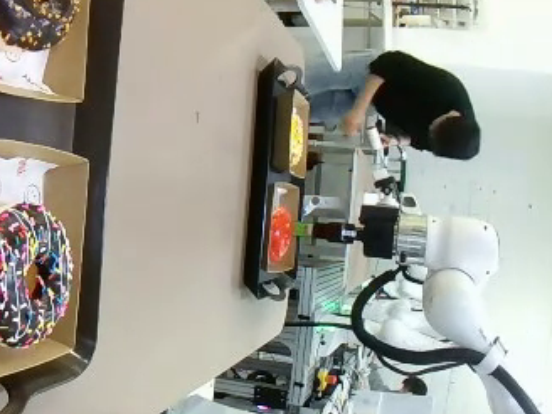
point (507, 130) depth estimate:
4.76 m
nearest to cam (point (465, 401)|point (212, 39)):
point (212, 39)
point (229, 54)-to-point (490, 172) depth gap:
4.02 m
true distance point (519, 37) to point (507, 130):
0.76 m
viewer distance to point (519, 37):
4.60 m
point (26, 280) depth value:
0.35 m
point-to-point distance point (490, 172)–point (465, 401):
1.88 m
